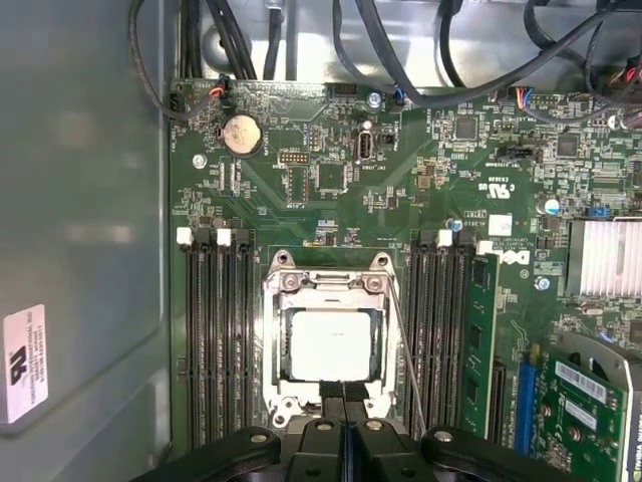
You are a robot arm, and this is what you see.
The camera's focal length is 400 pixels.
To get to the thin metal lever in this view, which way must the coin cell battery slide, left or right?
right
On screen, relative to the cpu, is the coin cell battery up or down?
up
Does the coin cell battery measure more than 0.4 inches in width? Write 1 for yes and 0 for no.
1
Vertically in the frame, which direction is the coin cell battery from the thin metal lever: down or up?
up
